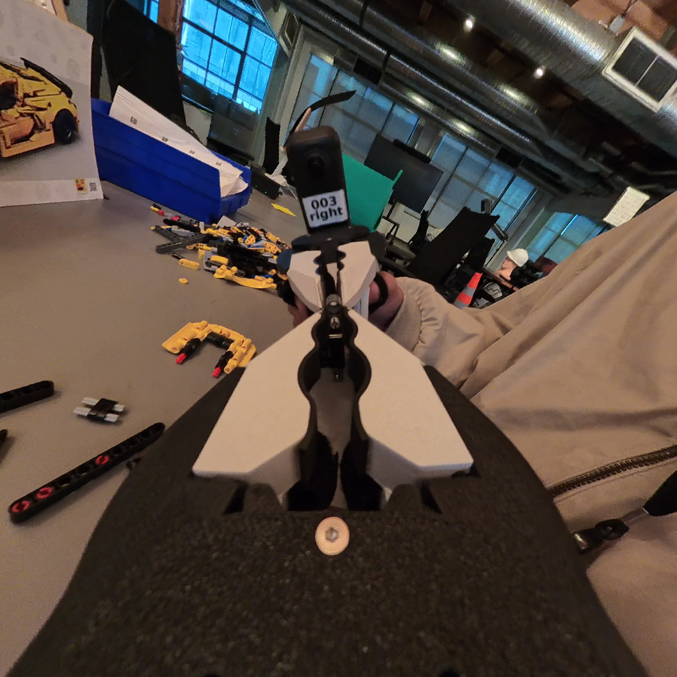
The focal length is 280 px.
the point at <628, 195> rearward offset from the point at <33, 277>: 2.395 metres.
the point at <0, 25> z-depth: 0.268 metres.
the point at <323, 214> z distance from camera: 0.272 metres.
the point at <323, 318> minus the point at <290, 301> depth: -0.142 metres.
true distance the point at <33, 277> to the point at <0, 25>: 0.247 metres.
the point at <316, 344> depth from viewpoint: 0.106 metres.
